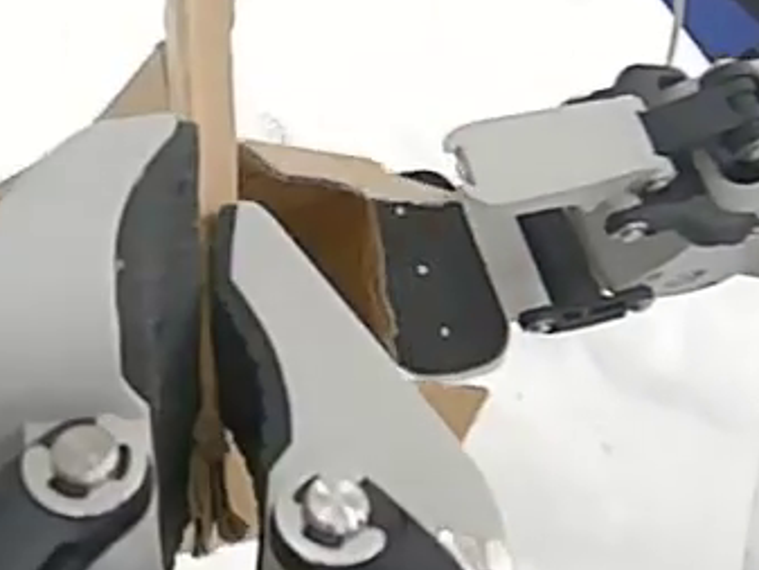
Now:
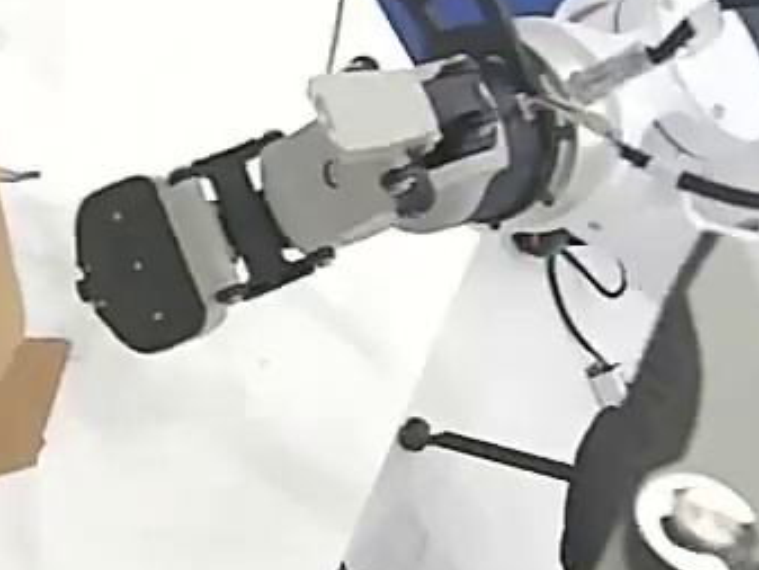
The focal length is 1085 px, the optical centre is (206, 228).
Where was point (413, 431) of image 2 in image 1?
hidden
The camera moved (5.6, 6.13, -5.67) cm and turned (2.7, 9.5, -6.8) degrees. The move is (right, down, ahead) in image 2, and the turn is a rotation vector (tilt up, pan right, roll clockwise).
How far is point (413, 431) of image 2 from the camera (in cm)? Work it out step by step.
In image 1: hidden, so can't triangulate
Depth by eye ≈ 194.9 cm
